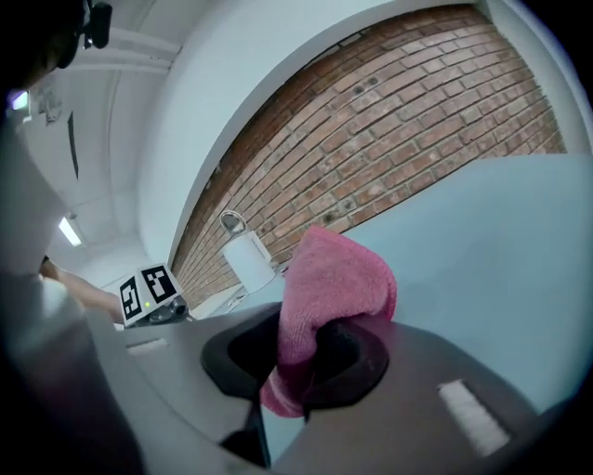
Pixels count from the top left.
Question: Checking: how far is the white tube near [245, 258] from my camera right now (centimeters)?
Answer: 51.9

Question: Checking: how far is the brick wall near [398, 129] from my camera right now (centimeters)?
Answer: 33.4

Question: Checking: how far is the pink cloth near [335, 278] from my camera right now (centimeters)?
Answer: 8.7

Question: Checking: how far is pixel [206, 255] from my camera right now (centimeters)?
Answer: 109.8

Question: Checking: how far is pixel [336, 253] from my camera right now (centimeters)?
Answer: 9.7

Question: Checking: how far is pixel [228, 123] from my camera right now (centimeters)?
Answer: 45.6

